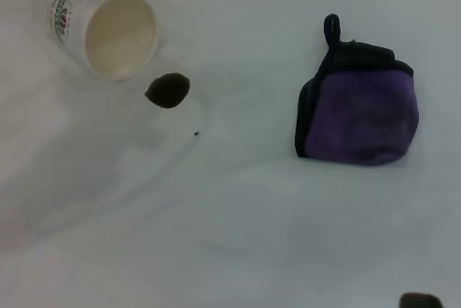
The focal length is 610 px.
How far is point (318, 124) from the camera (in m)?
0.560
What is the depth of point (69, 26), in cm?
53.8
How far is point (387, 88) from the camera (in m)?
0.569
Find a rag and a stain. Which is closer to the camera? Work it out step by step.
Rag: pixel (357, 114), depth ~ 56.1 cm
Stain: pixel (168, 88), depth ~ 61.9 cm
Comparison: 56.1 < 61.9
Answer: rag
